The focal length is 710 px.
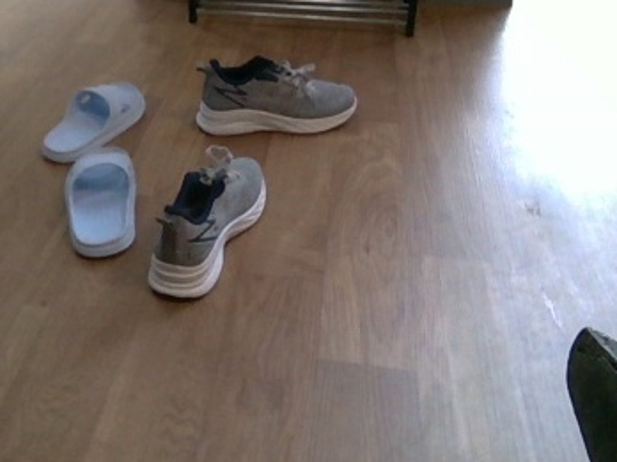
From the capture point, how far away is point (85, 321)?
2.601 feet

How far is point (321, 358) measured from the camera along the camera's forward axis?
782 mm

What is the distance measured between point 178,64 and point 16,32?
16.29 inches

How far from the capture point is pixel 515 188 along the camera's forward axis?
1097 millimetres

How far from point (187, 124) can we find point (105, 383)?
57.5cm

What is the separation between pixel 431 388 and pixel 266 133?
0.56 m

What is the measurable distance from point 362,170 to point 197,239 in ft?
1.22

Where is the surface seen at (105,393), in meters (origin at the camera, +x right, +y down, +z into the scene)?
(-0.208, 0.168, 0.714)

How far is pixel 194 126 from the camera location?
118.2 cm

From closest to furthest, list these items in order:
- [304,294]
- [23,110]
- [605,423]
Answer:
[605,423]
[304,294]
[23,110]

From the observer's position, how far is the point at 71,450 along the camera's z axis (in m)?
0.66

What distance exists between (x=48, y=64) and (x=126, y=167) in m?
0.52

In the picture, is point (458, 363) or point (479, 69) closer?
point (458, 363)

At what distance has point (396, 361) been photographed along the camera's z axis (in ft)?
2.58

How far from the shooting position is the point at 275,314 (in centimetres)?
82.8

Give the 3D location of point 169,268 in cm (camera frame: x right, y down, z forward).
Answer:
(-16.3, 4.3, 81.8)

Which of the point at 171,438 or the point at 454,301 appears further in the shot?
the point at 454,301

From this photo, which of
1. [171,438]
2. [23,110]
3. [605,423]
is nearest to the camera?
[605,423]

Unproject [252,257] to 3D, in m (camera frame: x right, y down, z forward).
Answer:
(-0.073, 0.034, 0.908)

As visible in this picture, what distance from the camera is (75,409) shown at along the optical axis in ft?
2.29

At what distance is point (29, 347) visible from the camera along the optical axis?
754 millimetres

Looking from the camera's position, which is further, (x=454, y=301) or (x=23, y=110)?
(x=23, y=110)

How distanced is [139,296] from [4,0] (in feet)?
3.91
